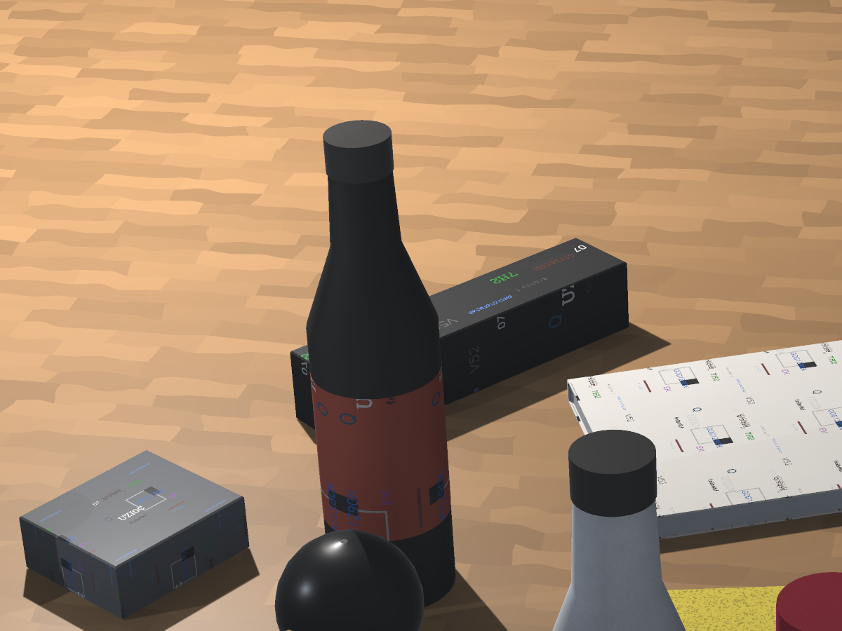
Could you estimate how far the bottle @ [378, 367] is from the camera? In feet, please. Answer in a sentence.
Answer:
Seen from the camera, the bottle @ [378, 367] lies at a depth of 3.9 ft.
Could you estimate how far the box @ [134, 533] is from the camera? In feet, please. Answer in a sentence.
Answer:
Seen from the camera, the box @ [134, 533] lies at a depth of 4.2 ft.
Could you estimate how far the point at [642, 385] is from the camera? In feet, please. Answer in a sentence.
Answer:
Seen from the camera, the point at [642, 385] lies at a depth of 4.6 ft.
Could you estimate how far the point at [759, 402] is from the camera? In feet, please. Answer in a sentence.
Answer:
Seen from the camera, the point at [759, 402] lies at a depth of 4.6 ft.
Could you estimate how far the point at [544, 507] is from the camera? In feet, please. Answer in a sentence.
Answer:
Seen from the camera, the point at [544, 507] lies at a depth of 4.4 ft.
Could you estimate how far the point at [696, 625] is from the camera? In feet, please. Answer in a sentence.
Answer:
Seen from the camera, the point at [696, 625] lies at a depth of 3.9 ft.
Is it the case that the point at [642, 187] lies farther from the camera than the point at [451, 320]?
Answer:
yes
